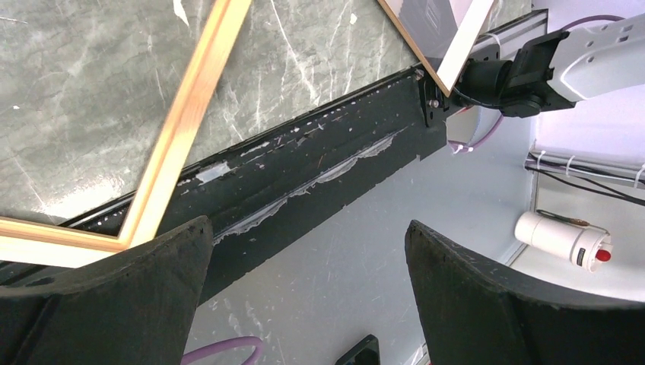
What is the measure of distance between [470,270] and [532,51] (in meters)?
0.409

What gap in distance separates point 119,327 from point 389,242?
16.87 inches

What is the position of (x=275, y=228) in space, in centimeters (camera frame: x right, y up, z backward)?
(-4.8, -4.6, -34.6)

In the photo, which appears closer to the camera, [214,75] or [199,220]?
[199,220]

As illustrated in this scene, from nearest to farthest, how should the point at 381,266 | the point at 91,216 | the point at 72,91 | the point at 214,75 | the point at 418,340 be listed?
the point at 72,91 → the point at 91,216 → the point at 214,75 → the point at 381,266 → the point at 418,340

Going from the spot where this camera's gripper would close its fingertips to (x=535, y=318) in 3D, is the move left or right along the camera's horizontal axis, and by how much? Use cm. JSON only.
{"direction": "right", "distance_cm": 4.5}

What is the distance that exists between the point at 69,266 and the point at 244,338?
0.171 metres

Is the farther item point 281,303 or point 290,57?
point 281,303

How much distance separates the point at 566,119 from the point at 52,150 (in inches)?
32.44

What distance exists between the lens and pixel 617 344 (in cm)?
4.6

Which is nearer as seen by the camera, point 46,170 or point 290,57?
point 46,170

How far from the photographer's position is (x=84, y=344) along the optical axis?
0.224 ft

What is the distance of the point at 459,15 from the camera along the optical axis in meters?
0.428

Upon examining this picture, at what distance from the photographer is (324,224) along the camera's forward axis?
38.9 cm

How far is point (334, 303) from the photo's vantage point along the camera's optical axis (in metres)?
0.436

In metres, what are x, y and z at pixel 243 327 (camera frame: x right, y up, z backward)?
(-0.085, -0.154, -0.353)

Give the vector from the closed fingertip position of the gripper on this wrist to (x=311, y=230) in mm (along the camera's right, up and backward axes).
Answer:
(-6, -35, -229)

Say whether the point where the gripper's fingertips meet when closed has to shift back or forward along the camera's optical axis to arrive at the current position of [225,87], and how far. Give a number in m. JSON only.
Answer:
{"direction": "forward", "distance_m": 0.134}

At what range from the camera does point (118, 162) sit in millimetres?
248

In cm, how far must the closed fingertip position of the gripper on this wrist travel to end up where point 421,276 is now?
5.4

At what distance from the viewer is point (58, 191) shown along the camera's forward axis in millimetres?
229

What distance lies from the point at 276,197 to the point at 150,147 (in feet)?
0.422

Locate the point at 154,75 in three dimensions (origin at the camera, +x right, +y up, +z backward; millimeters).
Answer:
(-127, 83, -248)

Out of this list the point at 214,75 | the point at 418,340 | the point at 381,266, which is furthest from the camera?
the point at 418,340

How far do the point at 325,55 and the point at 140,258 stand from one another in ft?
0.966

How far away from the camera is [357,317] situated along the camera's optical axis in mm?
477

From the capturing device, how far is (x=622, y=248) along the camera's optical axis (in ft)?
2.232
